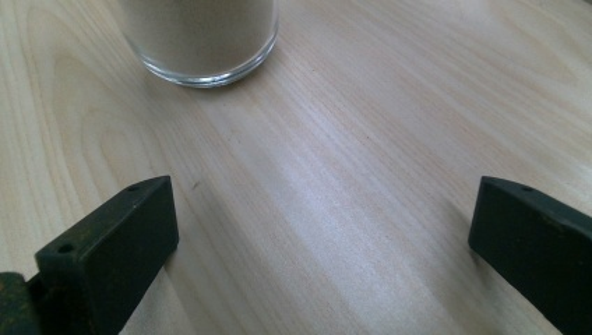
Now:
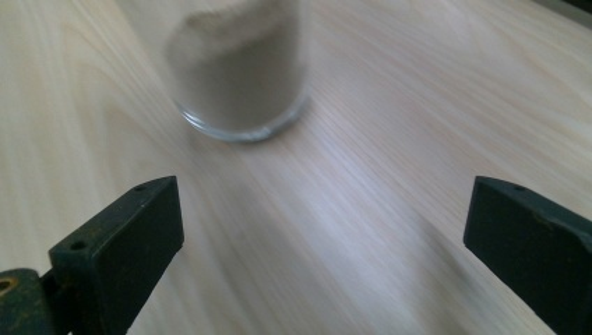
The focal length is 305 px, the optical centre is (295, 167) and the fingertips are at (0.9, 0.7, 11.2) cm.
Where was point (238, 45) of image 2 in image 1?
out of view
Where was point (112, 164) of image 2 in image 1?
[59, 111]
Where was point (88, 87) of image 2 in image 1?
[37, 30]
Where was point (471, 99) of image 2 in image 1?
[448, 56]
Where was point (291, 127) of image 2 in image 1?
[254, 75]
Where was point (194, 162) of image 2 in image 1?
[150, 110]
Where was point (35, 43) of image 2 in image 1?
out of view
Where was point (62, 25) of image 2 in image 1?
out of view
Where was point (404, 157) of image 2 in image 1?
[377, 111]
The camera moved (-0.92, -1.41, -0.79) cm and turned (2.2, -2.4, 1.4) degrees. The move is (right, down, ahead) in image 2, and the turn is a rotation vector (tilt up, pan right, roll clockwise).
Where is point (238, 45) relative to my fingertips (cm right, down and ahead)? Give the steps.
Match in image 1: out of view, so can't triangulate
Depth: about 10.6 cm
Right of the camera = (x - centre x) * depth / focal length = (238 - 295) * 10.6 / 305 = -2.0 cm
Down from the camera = (y - centre y) * depth / focal length = (45 - 167) * 10.6 / 305 = -4.2 cm
Offset = (right, down, depth) - fingertips = (-2.0, -4.2, 10.6) - (0.9, 0.7, 11.2) = (-2.9, -4.9, -0.6) cm
Between the fingers? no
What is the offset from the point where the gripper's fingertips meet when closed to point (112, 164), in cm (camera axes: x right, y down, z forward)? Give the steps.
Match in image 1: (59, 111)
Lens distortion: small
Without the rotation = (59, 111) rotated by (-2.2, 2.4, -1.4) degrees = (79, 130)
Parallax in y = 130 - 164 = -34 px
Pixels from centre = 130 - 167 = -37 px
Depth = (focal length * move down - pixels from centre * move ahead) / parallax = (305 * (-1.41) - (-37) * (-0.79)) / (-34) = (-430.05 - 29.23) / (-34) = -459.28 / (-34) = 13.5 cm
Right of the camera = (x - centre x) * depth / focal length = (112 - 295) * 13.5 / 305 = -8.1 cm
Down from the camera = (y - centre y) * depth / focal length = (164 - 167) * 13.5 / 305 = -0.1 cm
Offset = (right, down, depth) - fingertips = (-8.1, -0.1, 13.5) - (0.9, 0.7, 11.2) = (-9.0, -0.8, 2.3) cm
Between the fingers? no
